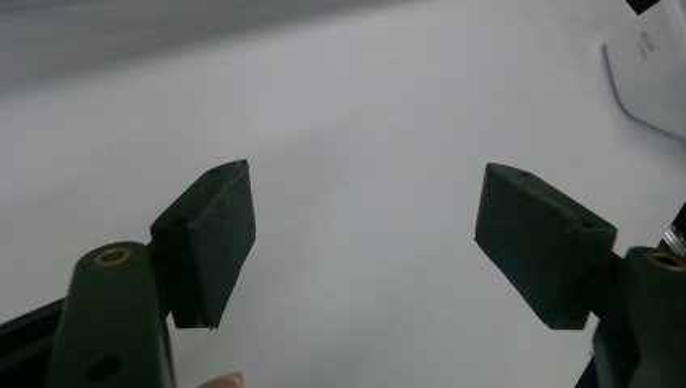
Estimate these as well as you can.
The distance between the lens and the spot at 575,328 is 3 inches.
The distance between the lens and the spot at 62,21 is 6 inches.
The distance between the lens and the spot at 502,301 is 8 inches.
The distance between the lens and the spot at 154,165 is 6 inches.
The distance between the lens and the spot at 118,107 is 6 inches.
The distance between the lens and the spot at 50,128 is 6 inches.
